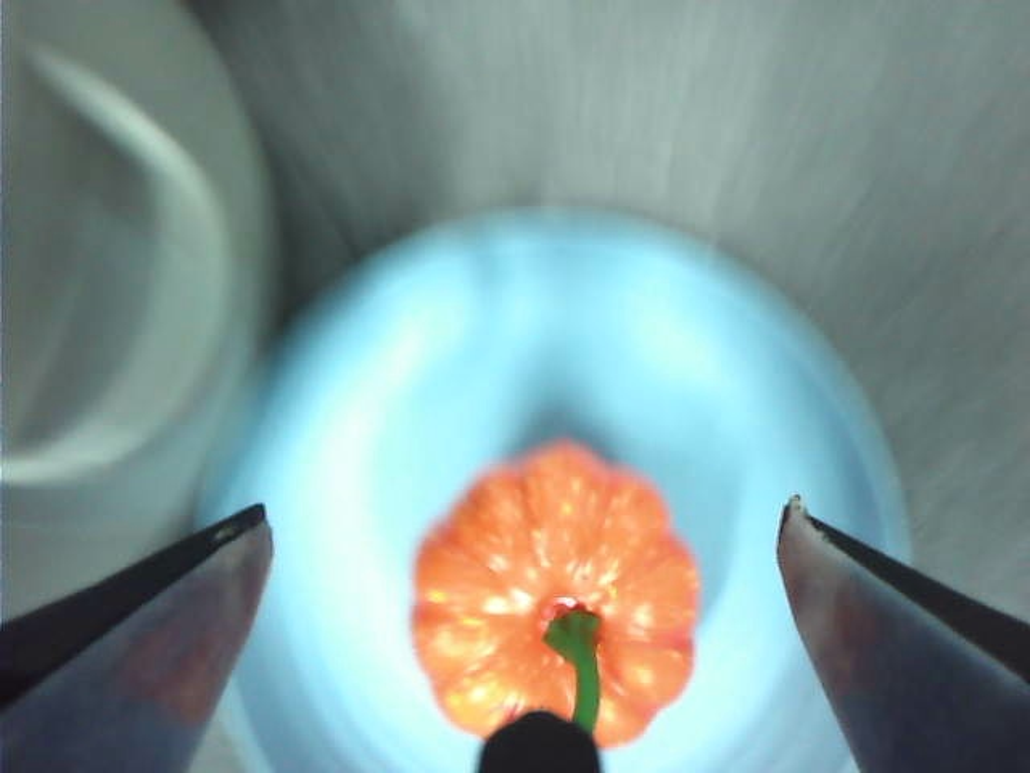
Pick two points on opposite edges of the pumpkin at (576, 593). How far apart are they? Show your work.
True size ≈ 7.0 cm
Edge pixels: (414, 579), (698, 604)
Apparent size = √((698 - 414)² + (604 - 579)²) = 285 px
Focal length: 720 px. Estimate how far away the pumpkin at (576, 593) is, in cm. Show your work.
Distance from the camera = focal length × true size / apparent size = 720 × 7.0 / 285 = 17.7 cm
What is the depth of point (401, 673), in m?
0.226
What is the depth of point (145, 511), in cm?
21.1
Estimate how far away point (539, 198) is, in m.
0.244
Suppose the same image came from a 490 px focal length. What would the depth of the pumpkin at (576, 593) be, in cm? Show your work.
Distance from the camera = focal length × true size / apparent size = 490 × 7.0 / 285 = 12.0 cm
